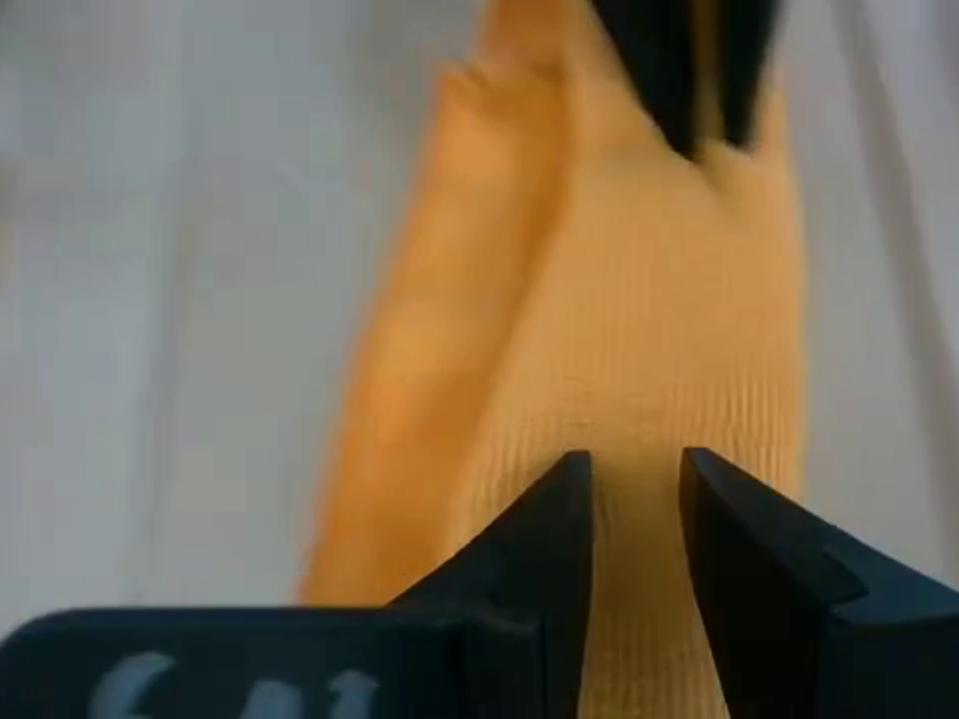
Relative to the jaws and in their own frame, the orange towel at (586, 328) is 0.7cm left, 1.8cm up and 2.7cm forward.
